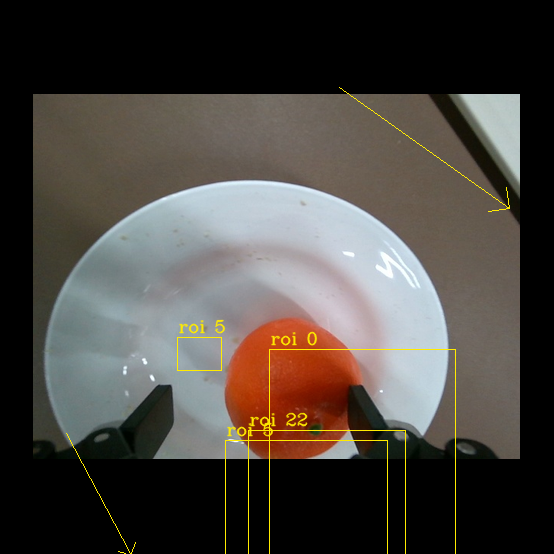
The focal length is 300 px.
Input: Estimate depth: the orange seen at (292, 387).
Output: ~13.5 centimetres
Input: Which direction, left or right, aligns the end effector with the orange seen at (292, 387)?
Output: right
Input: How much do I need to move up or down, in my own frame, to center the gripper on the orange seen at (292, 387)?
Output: up: 1.5 centimetres
